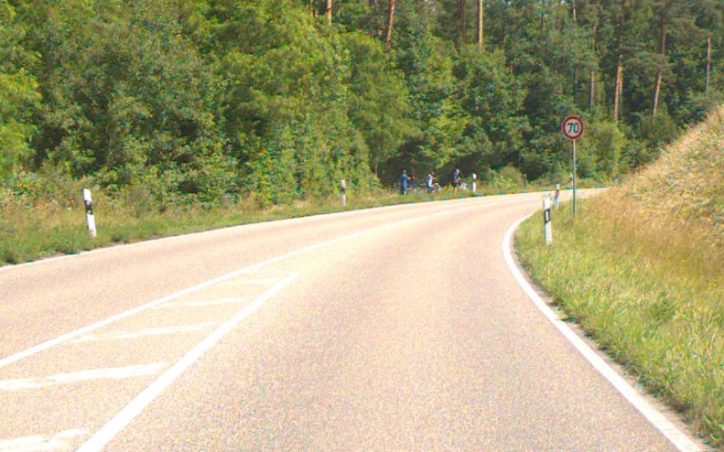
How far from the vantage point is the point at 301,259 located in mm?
25114

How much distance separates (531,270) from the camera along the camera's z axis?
22.8 m

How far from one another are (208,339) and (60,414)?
423 cm

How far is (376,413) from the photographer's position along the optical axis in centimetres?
961

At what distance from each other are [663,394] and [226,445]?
3473 millimetres

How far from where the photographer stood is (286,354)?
12512 millimetres

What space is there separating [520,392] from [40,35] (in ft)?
123

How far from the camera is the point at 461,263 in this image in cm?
2488

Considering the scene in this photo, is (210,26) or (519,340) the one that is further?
(210,26)

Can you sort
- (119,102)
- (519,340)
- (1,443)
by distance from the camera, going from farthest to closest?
(119,102) > (519,340) > (1,443)

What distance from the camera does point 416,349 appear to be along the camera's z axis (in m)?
12.9

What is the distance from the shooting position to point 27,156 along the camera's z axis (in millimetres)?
42214

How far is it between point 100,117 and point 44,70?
7.33ft

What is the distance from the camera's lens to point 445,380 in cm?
1097

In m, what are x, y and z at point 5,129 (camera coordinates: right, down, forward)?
(-9.53, -2.46, 39.77)

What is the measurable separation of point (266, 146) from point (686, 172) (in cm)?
2355

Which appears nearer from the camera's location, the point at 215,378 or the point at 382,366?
the point at 215,378

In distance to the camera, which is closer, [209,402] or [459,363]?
[209,402]

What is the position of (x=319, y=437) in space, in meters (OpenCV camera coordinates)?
(-0.24, 1.17, 8.64)

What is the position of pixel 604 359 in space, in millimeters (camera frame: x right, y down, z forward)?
(2048, 1071, 12487)

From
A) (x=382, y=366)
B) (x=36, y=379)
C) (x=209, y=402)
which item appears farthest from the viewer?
(x=382, y=366)

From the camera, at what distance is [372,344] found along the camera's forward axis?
1327 centimetres

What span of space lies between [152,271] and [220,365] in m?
10.7
